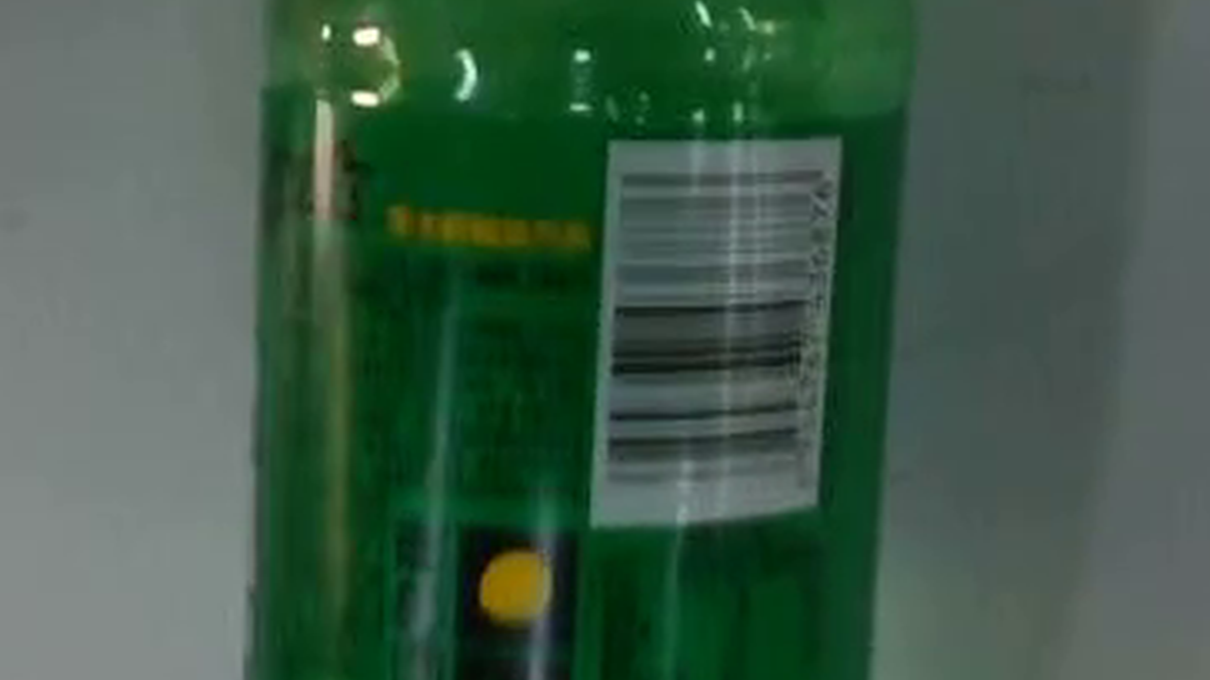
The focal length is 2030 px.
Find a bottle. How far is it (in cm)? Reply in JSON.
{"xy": [591, 28], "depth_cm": 17.0}
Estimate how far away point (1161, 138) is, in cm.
22.0
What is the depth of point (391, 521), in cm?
17.9
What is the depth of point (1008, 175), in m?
0.22
